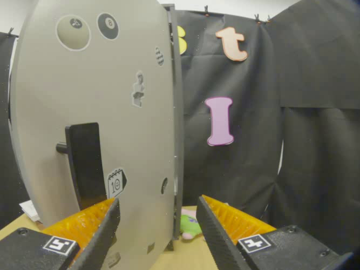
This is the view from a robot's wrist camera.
Range to the spot at pixel column 178, row 23?
a: 70 inches
b: 35 inches
-> b: 35 inches
Range to the spot at pixel column 218, row 9?
a: 61 inches
b: 34 inches
c: 109 inches
d: 194 inches
-> b: 34 inches
Range to the spot at pixel column 228, row 50?
a: 36 inches
b: 24 inches
c: 54 inches
d: 16 inches
-> a: 36 inches
Range to the spot at pixel column 243, row 89?
a: 177 inches
b: 37 inches
c: 81 inches
-> b: 37 inches
Range to the spot at pixel column 261, row 111?
a: 117 inches
b: 67 inches
c: 38 inches
-> c: 38 inches
Range to the spot at pixel column 277, row 47?
a: 34 inches
b: 20 inches
-> a: 34 inches
At what distance from the camera does the spot at pixel column 264, row 23 appear?
a: 53 inches
b: 34 inches
-> b: 34 inches
